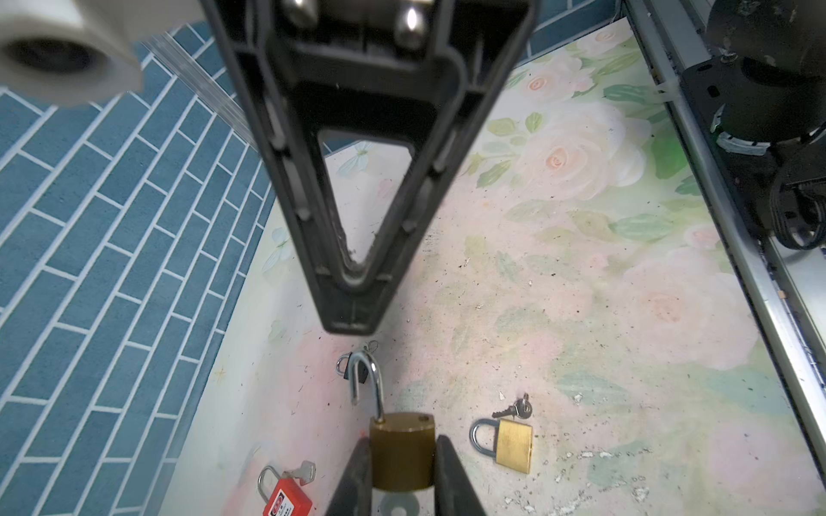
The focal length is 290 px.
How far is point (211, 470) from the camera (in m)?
0.431
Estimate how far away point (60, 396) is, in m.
0.397
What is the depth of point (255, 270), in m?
0.609
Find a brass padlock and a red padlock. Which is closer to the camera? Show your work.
Brass padlock: at (512, 450), depth ≈ 24.7 cm
Red padlock: at (291, 497), depth ≈ 32.2 cm
Comparison: 24.7 < 32.2
Closer to the camera: brass padlock
